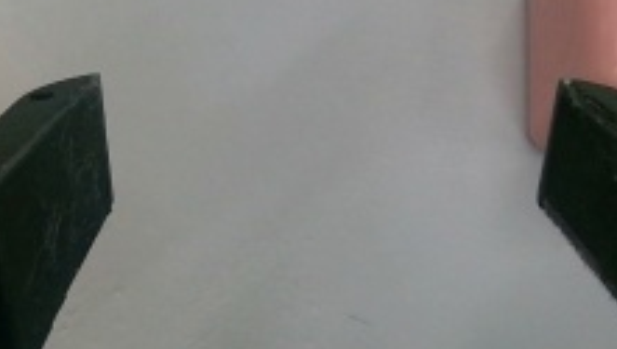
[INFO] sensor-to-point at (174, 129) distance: 21.1 centimetres
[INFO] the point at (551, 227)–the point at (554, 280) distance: 1.8 centimetres
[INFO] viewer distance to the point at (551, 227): 21.1 centimetres
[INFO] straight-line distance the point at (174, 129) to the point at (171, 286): 5.4 centimetres
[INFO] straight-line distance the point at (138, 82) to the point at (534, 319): 15.7 centimetres
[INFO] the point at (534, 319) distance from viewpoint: 20.2 centimetres
